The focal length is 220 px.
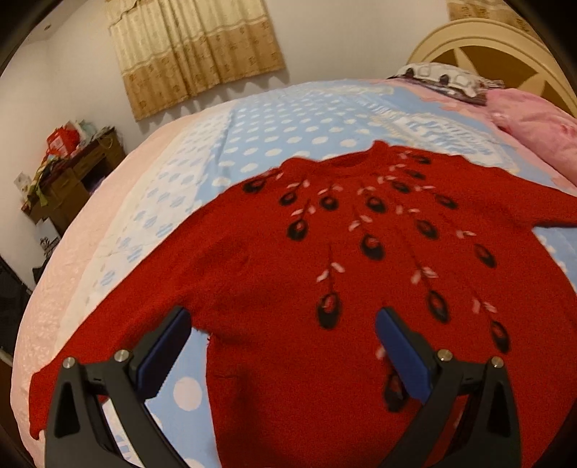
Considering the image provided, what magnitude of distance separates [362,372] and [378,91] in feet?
2.92

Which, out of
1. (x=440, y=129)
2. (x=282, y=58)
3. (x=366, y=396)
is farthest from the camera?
(x=282, y=58)

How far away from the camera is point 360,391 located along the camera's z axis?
111mm

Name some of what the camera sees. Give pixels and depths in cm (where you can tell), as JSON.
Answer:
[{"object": "patterned pillow", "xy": [440, 77]}, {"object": "small red sweater", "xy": [361, 288], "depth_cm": 16.1}, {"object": "cluttered wooden desk", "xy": [69, 173]}]

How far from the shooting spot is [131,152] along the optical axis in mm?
803

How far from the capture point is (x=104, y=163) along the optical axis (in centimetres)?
148.8

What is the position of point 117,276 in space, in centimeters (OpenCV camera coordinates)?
(-22.8, 4.2, 24.0)

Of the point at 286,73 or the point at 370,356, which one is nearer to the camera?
the point at 370,356

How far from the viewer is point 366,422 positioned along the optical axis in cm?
9.6

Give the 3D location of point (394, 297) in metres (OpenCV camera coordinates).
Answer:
(0.084, 0.039, 0.148)

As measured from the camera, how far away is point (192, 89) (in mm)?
1493

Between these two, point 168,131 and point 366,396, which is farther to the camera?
point 168,131

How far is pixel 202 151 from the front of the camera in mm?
464

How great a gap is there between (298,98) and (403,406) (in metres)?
0.88

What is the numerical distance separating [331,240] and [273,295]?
0.246ft

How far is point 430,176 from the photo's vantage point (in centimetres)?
23.3

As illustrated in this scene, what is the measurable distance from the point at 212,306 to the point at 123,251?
0.23 meters

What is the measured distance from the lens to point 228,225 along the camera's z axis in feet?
0.79
